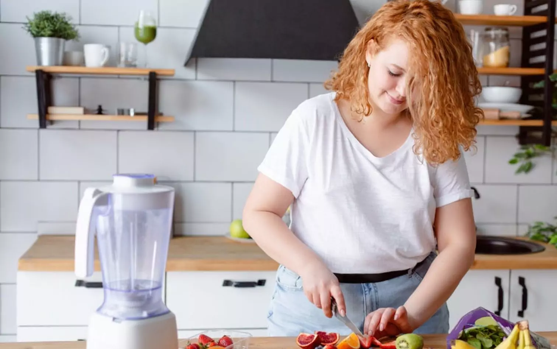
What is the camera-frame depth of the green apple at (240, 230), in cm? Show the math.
Edge pixels: (229, 235), (249, 235)
Real size parallel to the image plane ~ 7.3 cm
Size in the image = 249 - 229 = 20 px
Focal length ~ 660 px
Depth = focal length * real size / size in the image = 660 * 7.3 / 20 = 240.9 cm
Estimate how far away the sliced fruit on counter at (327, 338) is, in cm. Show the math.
Edge pixels: (317, 337), (339, 337)
Real size parallel to the image plane ~ 3.9 cm
Size in the image = 339 - 317 = 22 px
Depth = focal length * real size / size in the image = 660 * 3.9 / 22 = 117.0 cm
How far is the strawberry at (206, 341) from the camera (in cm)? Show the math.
Edge pixels: (198, 336), (213, 345)
Real size parallel to the image plane ~ 2.9 cm
Size in the image = sqrt((213 - 198)**2 + (345 - 336)**2) = 17 px
Depth = focal length * real size / size in the image = 660 * 2.9 / 17 = 112.6 cm
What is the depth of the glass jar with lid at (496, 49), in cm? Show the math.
Edge pixels: (496, 27), (496, 67)
Real size parallel to the image plane ~ 15.8 cm
Size in the image = 67 - 27 = 40 px
Depth = focal length * real size / size in the image = 660 * 15.8 / 40 = 260.7 cm
